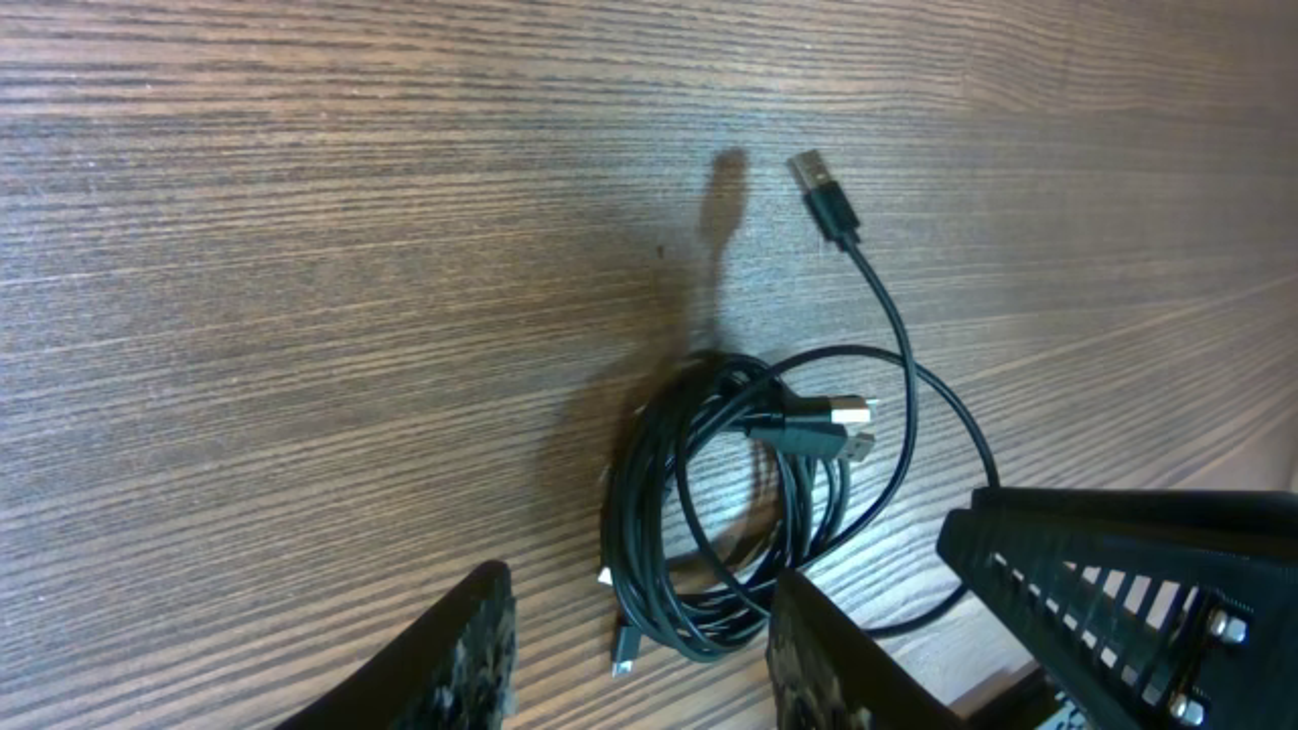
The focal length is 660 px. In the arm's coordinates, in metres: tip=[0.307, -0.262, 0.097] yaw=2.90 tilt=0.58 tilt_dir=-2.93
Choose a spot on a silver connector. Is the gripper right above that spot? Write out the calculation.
Silver connector: pixel (808, 169)
Where the gripper would land: (452, 412)
Offset right in the image ~ 0.128 m
Offset up in the image ~ 0.072 m
Image right, in the arm's axes = (cos(yaw), sin(yaw)) = (cos(2.90), sin(2.90)) = (-0.971, 0.239)
Image up, in the arm's axes = (-sin(yaw), cos(yaw)) = (-0.239, -0.971)
Move = offset right * image right + offset up * image up = 0.128 * (-0.971, 0.239) + 0.072 * (-0.239, -0.971) = (-0.141, -0.039) m
Target = tip + move = (0.307, -0.262) + (-0.141, -0.039) = (0.166, -0.301) m
Length of the move = sqrt((-0.141)**2 + (-0.039)**2) = 0.146 m
Lined up (within 0.02 m)? 0.146 >= 0.02, so no
